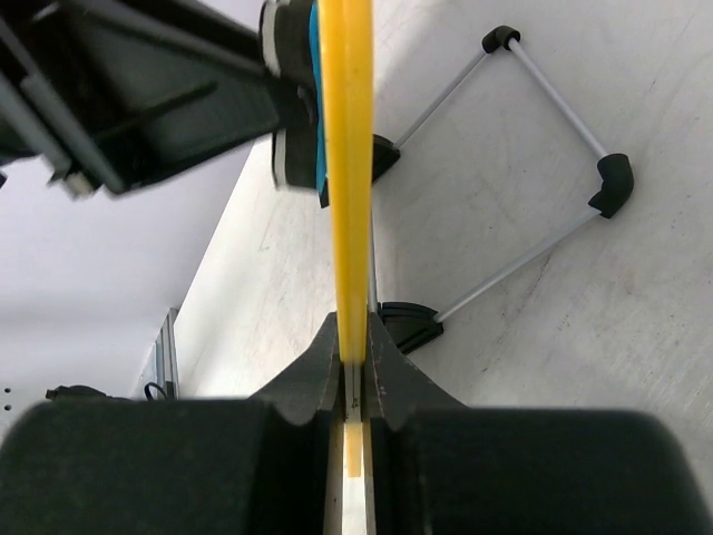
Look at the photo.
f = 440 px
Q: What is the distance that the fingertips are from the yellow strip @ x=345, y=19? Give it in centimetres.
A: 10.8 cm
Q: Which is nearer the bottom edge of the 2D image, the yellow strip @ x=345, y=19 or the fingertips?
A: the fingertips
